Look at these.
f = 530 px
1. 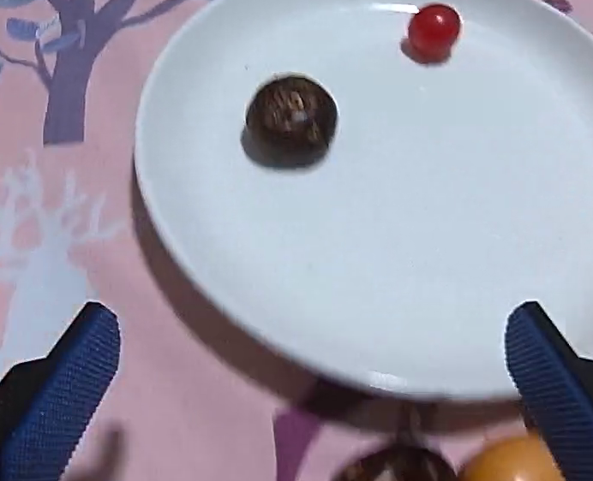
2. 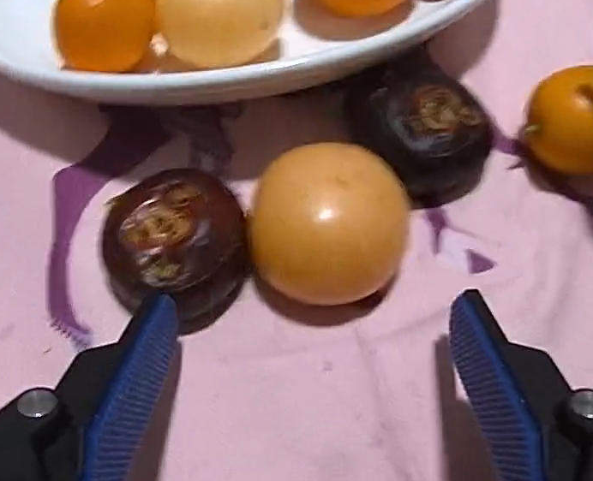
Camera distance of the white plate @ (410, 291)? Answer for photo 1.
I'd say 20.5 cm.
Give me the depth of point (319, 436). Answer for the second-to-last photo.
Somewhere near 18.0 cm.
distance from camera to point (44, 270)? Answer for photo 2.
Its depth is about 14.6 cm.
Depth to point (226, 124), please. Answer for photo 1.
Close to 24.3 cm.
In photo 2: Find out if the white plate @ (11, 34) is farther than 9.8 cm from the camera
yes
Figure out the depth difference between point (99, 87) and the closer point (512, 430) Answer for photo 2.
Looks like 5.6 cm.
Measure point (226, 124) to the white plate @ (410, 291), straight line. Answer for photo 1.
It's about 11.5 cm.
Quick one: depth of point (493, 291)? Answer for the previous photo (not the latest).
It's 20.6 cm away.
